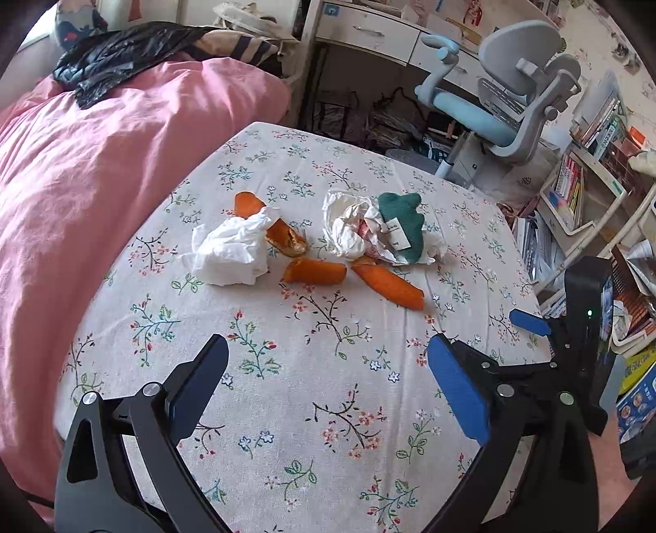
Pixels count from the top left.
### How much distance lies between the grey-blue office chair located at (492, 110) and the crumpled white tissue located at (231, 252), point to point?
Around 82 cm.

### Estimate the camera's range to the crumpled white tissue located at (231, 252).
Around 16 cm.

### distance camera the floral tablecloth located at (328, 369)
Around 17 cm.

### Compute the depth of the grey-blue office chair located at (492, 110) in camera coordinates.
Around 53 cm.

